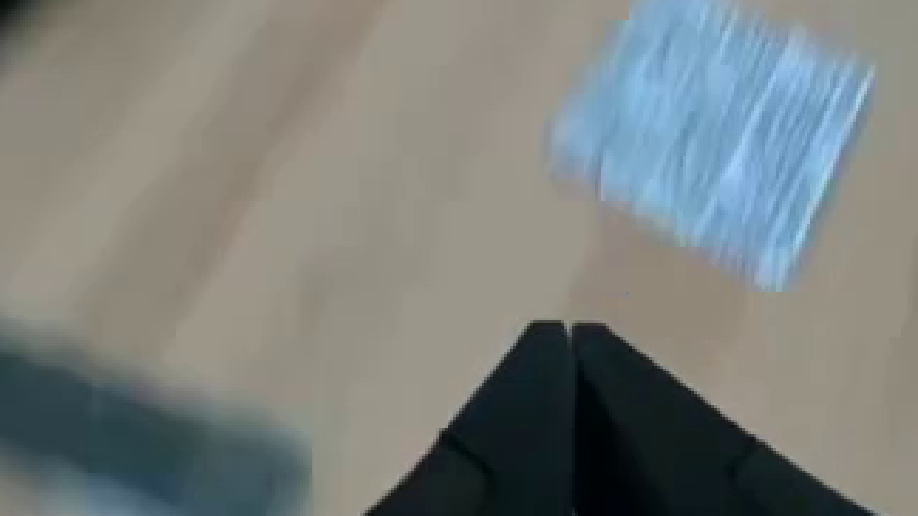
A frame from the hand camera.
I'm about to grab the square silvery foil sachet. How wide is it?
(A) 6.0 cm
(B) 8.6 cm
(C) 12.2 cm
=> B
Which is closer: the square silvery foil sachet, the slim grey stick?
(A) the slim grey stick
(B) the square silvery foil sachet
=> A
